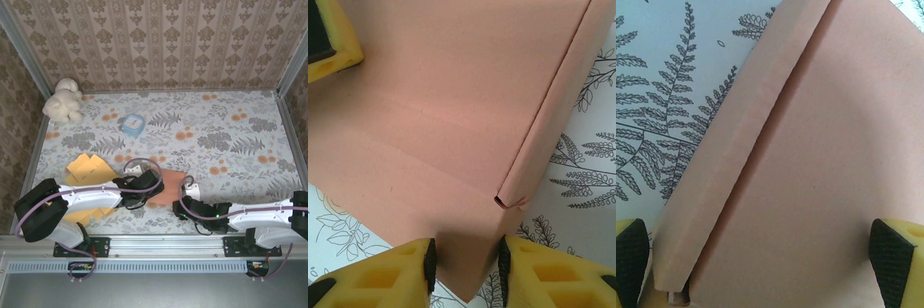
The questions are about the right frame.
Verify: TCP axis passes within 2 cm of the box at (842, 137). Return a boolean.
False

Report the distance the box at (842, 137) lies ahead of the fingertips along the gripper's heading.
Roughly 0.008 m.

